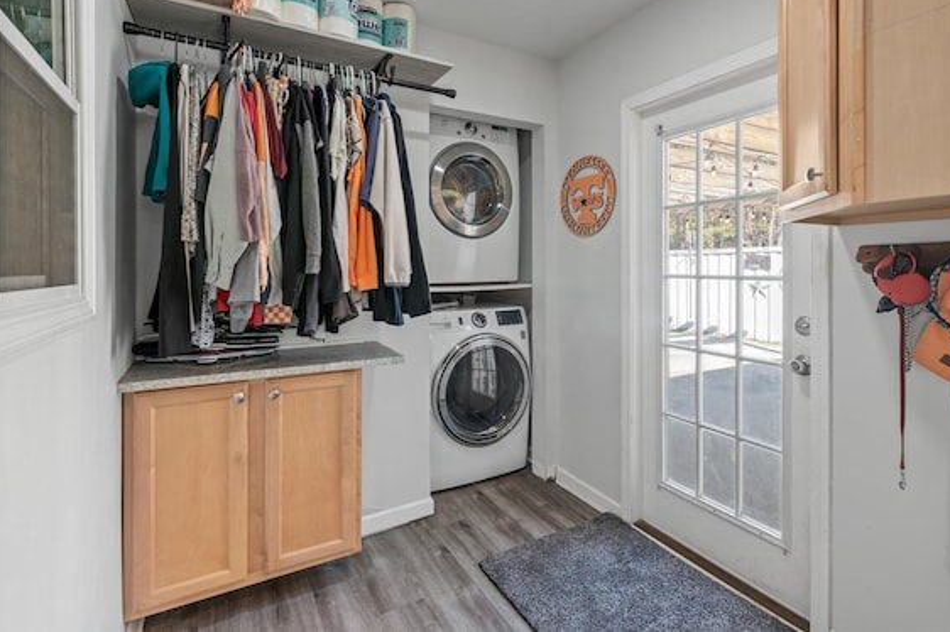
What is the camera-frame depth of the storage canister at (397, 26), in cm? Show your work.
Edge pixels: (399, 1), (398, 49)
Actual size across the line of sight ~ 21.2 cm
Size in the image = sqrt((399 - 398)**2 + (49 - 1)**2) = 48 px
Focal length ~ 480 px
Distance from the camera = focal length * actual size / size in the image = 480 * 21.2 / 48 = 212.0 cm
